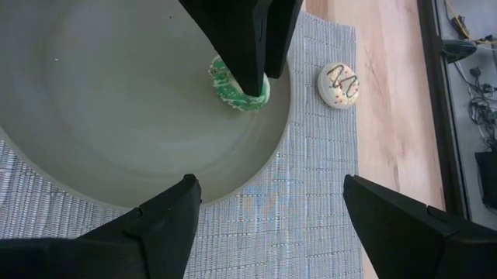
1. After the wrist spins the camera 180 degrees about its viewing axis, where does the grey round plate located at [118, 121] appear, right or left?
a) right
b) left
a
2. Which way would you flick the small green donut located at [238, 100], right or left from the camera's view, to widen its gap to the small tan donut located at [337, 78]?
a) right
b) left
b
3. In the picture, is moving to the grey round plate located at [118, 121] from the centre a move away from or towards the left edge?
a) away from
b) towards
b
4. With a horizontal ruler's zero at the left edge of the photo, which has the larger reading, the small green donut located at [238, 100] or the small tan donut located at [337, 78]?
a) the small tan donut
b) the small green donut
a
